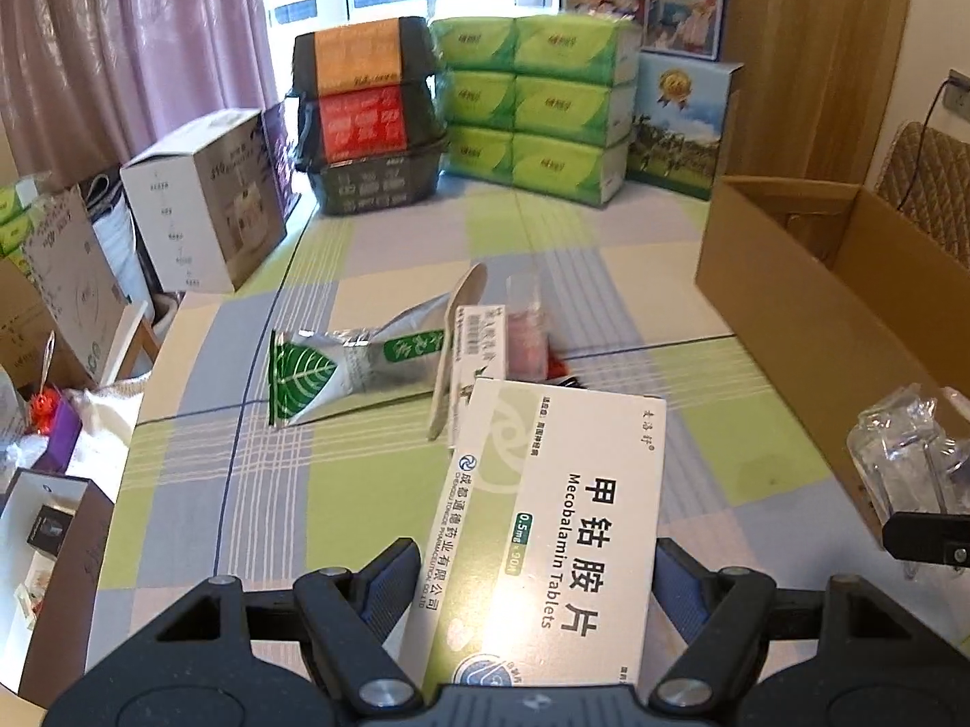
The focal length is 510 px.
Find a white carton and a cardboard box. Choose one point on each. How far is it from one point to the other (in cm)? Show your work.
White carton: at (536, 569), depth ≈ 14.2 cm
Cardboard box: at (203, 191), depth ≈ 39.7 cm
Offset in the image plane ≈ 43.9 cm
Depth offset = 39.7 − 14.2 = 25.5 cm
Straight-line distance = √(offset in the image plane² + depth offset²) = √(43.9² + 25.5²) = 50.8 cm
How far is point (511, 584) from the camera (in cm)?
14.0
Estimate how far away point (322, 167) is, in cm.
53.3
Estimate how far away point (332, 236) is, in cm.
57.4
